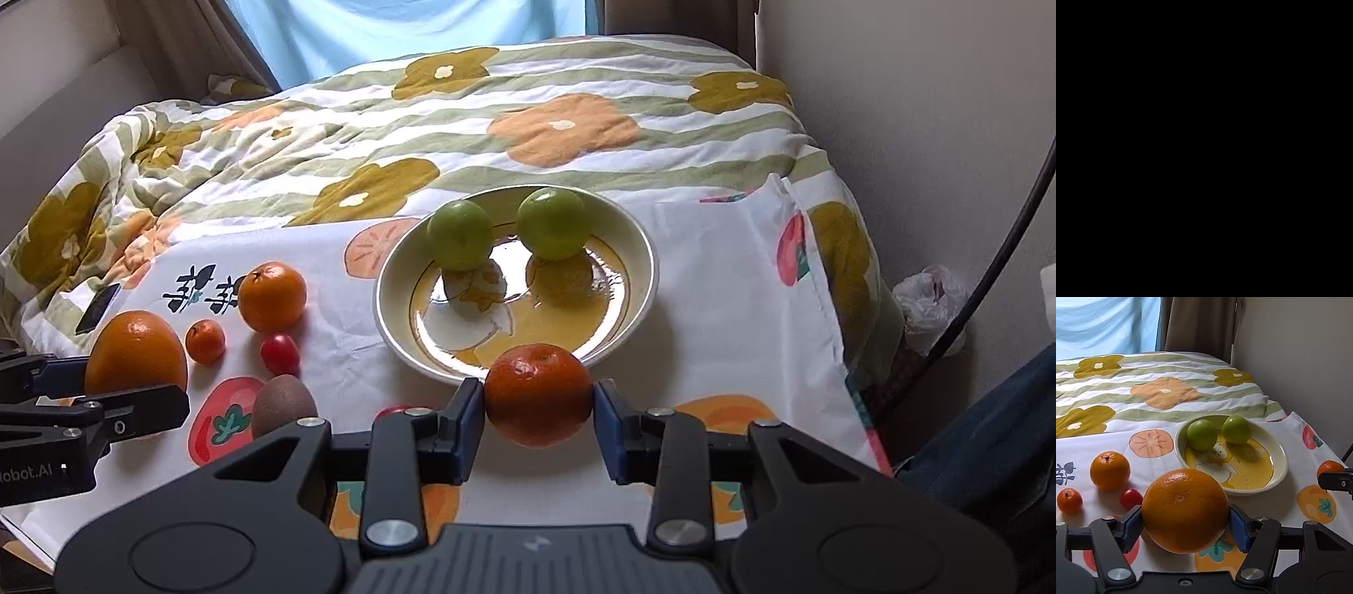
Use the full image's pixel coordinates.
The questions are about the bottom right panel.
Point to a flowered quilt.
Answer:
(1099, 391)

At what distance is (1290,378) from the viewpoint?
1.085 m

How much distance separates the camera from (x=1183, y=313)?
1.303 metres

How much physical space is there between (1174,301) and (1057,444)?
1.274 m

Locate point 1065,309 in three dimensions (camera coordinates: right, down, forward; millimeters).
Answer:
(-908, -943, 1097)

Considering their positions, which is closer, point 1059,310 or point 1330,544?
point 1330,544

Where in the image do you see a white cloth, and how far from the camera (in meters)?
(1295, 520), 0.321 meters

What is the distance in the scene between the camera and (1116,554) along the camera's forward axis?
0.069 meters

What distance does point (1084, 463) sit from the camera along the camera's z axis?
34.4cm

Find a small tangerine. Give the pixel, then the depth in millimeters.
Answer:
(1070,501), 258 millimeters

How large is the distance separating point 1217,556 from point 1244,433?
0.228m

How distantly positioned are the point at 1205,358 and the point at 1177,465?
1.135 meters

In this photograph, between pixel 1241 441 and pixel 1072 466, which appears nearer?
pixel 1072 466

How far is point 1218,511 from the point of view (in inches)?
4.92

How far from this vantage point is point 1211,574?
62 mm

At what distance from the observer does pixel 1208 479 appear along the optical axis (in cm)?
13.4

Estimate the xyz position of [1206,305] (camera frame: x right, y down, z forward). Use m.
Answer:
(0.035, -0.962, 1.329)

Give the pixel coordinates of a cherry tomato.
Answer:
[1130, 498]

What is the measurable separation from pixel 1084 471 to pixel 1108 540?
299 millimetres

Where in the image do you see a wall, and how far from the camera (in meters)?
(1326, 339), 0.814 meters

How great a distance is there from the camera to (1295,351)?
1006mm

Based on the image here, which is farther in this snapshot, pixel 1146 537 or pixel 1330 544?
pixel 1146 537
